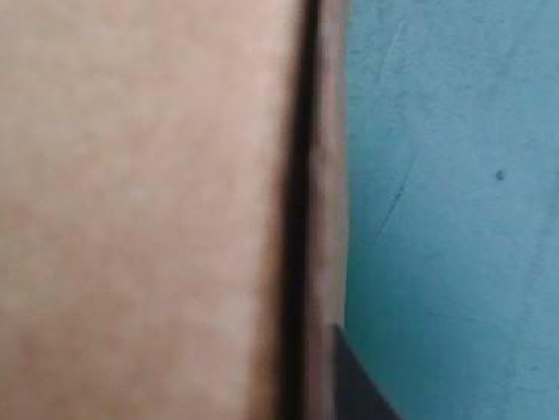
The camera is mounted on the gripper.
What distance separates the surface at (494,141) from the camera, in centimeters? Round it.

28 cm

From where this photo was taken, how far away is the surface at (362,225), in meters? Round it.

0.28 m

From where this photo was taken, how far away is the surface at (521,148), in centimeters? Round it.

27 cm

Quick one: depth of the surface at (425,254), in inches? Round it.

11 in

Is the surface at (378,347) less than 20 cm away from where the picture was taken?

no

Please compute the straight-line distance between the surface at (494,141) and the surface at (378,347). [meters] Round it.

0.09 m

